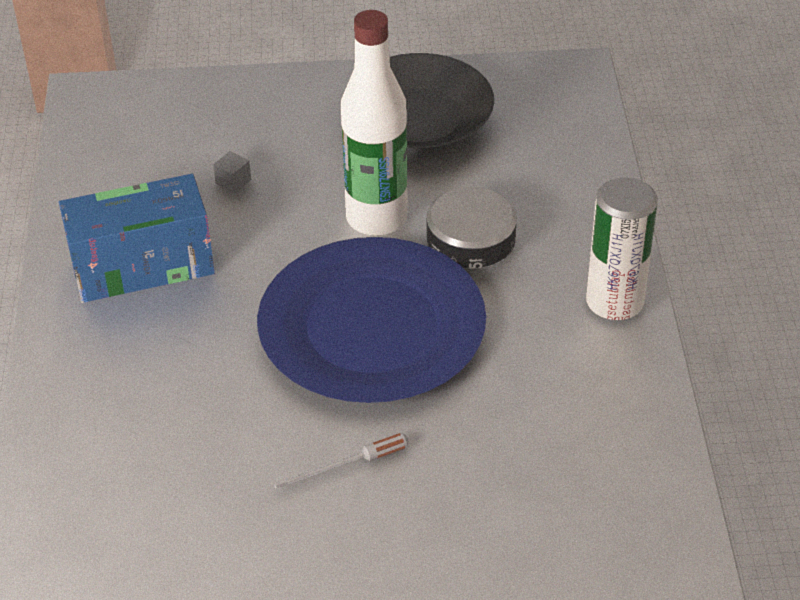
What is the Euclidean distance between the screwdriver at pixel (367, 453) and the box at pixel (137, 237), in m? No need to be exact. ~0.3 m
What is the Euclidean distance between pixel (784, 381) and the can at pixel (472, 226), in m? No need to be exact. ~1.1 m
What is the Euclidean distance between pixel (315, 287) and pixel (302, 217), in m? No need to be exact. ~0.1 m
What is the Euclidean distance between pixel (389, 303) and pixel (563, 126), in m? No need to be exact. ~0.3 m
What is the Euclidean distance between the plate at pixel (371, 319) and pixel (144, 270), in m? No need to be exact. ~0.2 m
